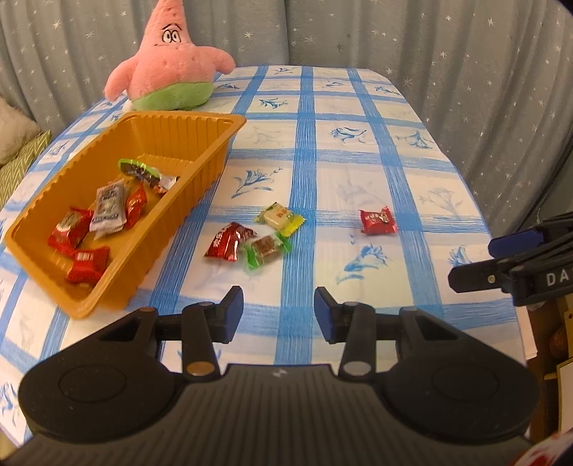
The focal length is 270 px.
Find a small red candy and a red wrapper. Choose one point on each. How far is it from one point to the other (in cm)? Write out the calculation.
Small red candy: pixel (136, 203), depth: about 26.7 cm
Red wrapper: pixel (376, 222), depth: about 24.5 cm
Gap across the image: about 25.4 cm
Depth gap = 26.7 - 24.5 = 2.2 cm
Distance = sqrt(gap across the image^2 + depth gap^2) = sqrt(25.4^2 + 2.2^2) = 25.5 cm
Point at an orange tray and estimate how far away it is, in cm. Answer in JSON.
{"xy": [186, 144], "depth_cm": 33.6}
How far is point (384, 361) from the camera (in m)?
0.173
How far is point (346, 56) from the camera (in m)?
0.642
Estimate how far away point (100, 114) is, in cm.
51.6
